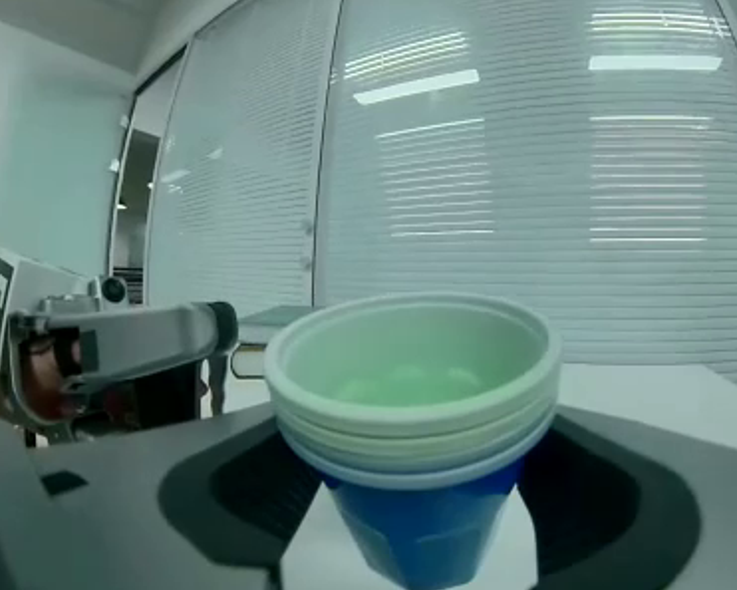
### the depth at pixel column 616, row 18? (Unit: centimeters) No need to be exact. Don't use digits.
thirty-six centimetres

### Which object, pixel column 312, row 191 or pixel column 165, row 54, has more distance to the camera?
pixel column 165, row 54

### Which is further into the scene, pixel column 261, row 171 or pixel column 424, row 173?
pixel column 261, row 171

